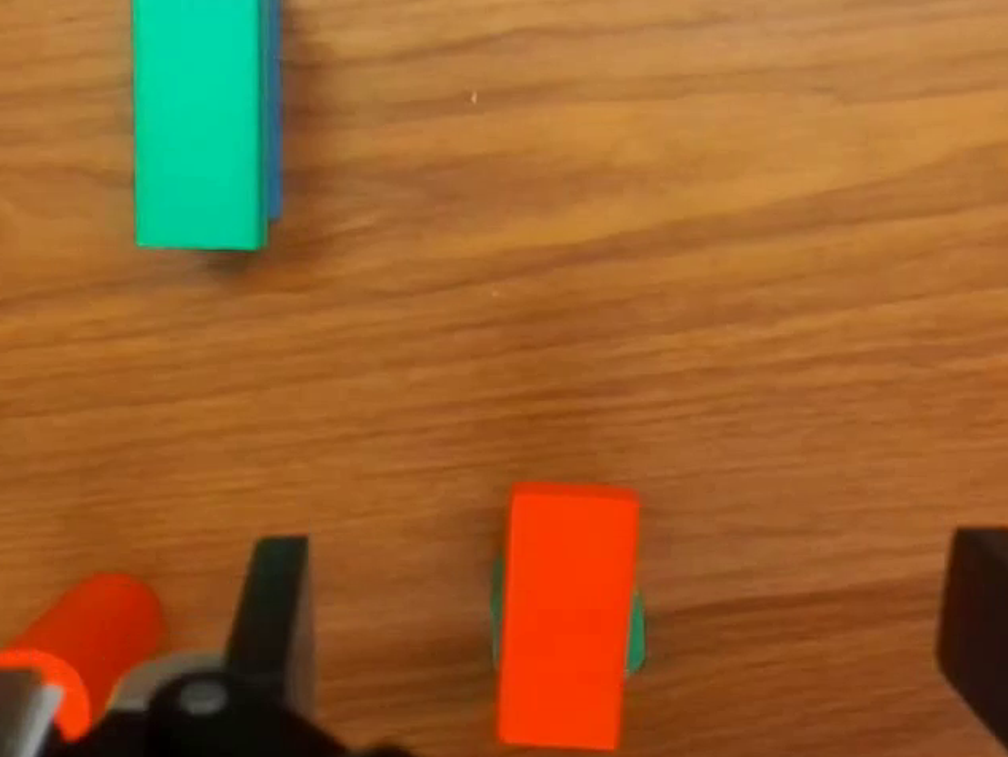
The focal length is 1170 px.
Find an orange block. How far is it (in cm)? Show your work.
Position in the image: (573, 520)
Opposite edges: (559, 747), (575, 485)
Size in pixels = √((575 - 559)² + (747 - 485)²) = 262 px
True size ≈ 6.2 cm
Depth = focal length × true size / size in pixels = 1170 × 6.2 / 262 = 27.7 cm
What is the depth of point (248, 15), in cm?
26.2
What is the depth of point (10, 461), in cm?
33.0
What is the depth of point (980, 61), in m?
0.290
